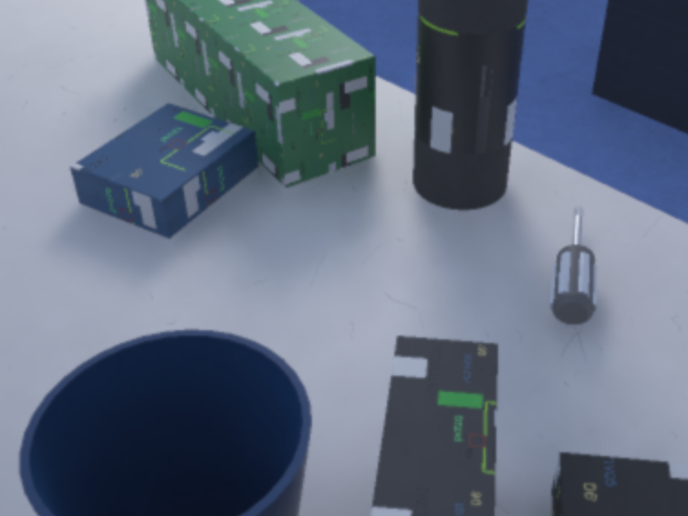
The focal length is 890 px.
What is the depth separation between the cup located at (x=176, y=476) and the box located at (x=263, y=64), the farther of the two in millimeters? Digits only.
173

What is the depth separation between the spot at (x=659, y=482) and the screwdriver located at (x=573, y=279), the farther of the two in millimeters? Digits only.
104

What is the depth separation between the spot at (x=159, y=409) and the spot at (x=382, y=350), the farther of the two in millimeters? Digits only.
108

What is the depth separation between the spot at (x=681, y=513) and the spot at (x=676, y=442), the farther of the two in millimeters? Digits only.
60

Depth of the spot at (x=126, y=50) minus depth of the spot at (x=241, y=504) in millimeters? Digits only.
340

